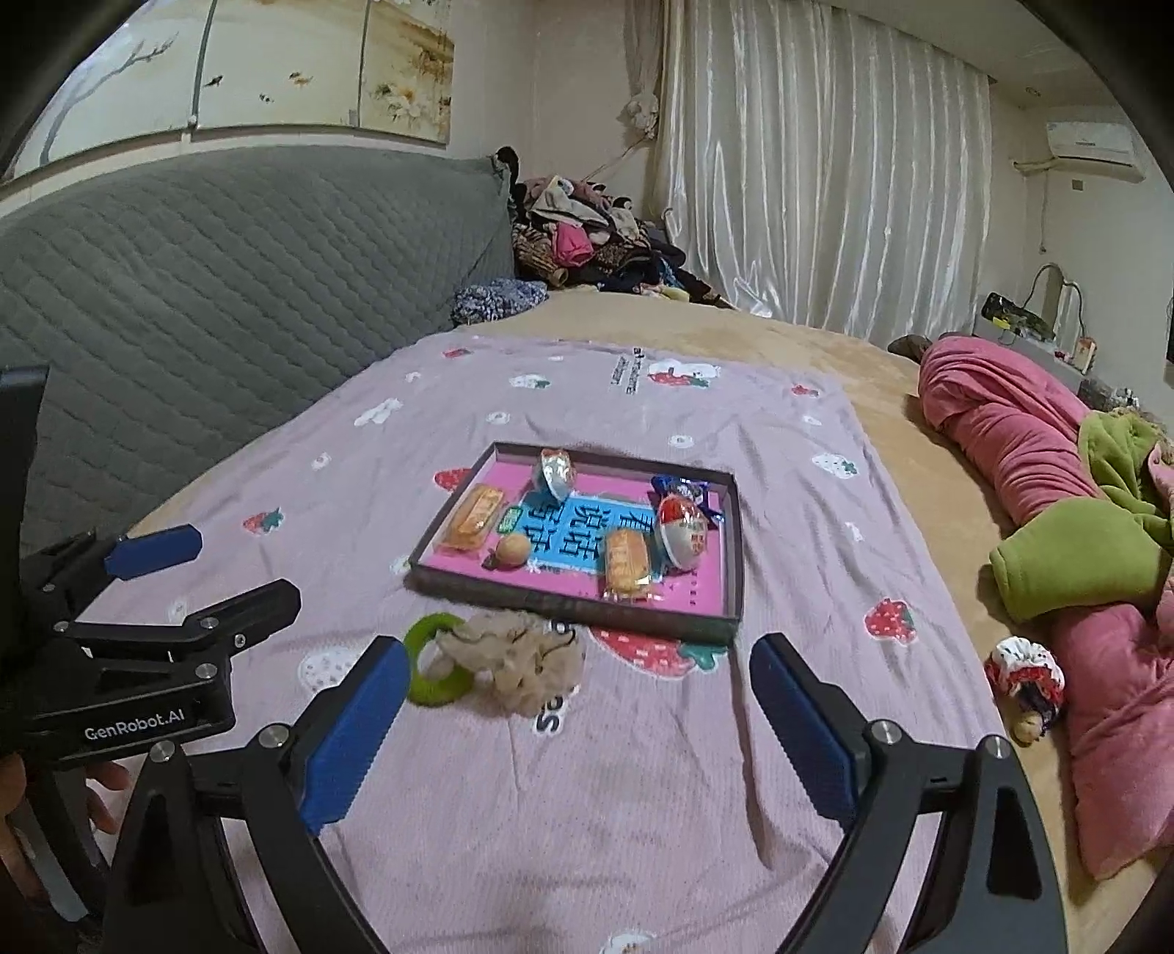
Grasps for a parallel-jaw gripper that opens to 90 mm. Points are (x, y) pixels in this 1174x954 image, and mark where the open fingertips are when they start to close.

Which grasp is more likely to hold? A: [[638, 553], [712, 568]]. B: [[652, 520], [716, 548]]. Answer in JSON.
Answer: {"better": "B", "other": "slips"}

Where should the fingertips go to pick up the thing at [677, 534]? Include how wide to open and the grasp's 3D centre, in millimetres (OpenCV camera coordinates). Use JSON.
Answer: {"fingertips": [[643, 531], [715, 545]], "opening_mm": 73, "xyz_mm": [94, 25, 434]}

